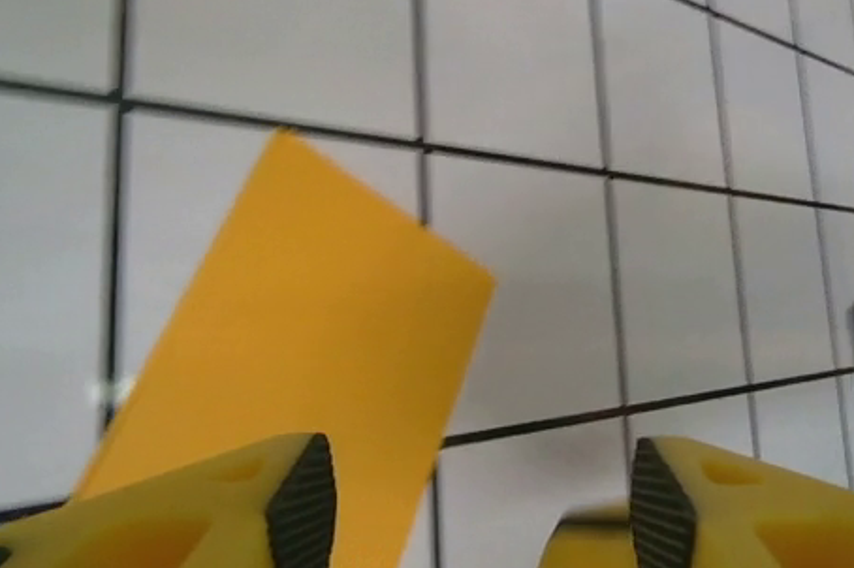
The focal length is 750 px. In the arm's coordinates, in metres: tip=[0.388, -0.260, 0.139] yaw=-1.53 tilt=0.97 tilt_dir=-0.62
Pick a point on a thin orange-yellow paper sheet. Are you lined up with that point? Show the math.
Thin orange-yellow paper sheet: pixel (328, 316)
Where the gripper would land if it went straight down: (140, 425)
Error right in the picture ≈ 0.051 m
Error up in the picture ≈ 0.030 m
Picture right, in the arm's axes = (cos(yaw), sin(yaw)) = (cos(-1.53), sin(-1.53)) = (0.041, -0.999)
Picture up, in the arm's axes = (-sin(yaw), cos(yaw)) = (0.999, 0.041)
Move = error right × picture right + error up × picture up = 0.051 × (0.041, -0.999) + 0.030 × (0.999, 0.041) = (0.032, -0.050) m
New position = tip + move = (0.388, -0.260) + (0.032, -0.050) = (0.420, -0.310) m
Length of the move = √(0.032² + (-0.050)²) = 0.059 m
Lined up (within 0.02 m)? 0.059 ≥ 0.02, so no
